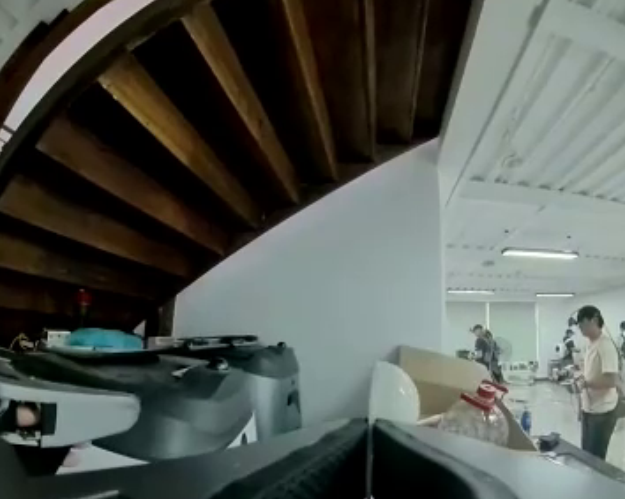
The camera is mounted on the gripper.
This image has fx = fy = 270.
camera-to-pixel (346, 223) distance: 1.64 meters
pixel (382, 189) depth value: 1.67 meters
nearer item, pixel (318, 117) vs pixel (313, 395): Pixel (318, 117)
viewer distance to pixel (569, 108): 1.14 meters
true distance pixel (313, 395) to pixel (569, 108): 2.41 meters
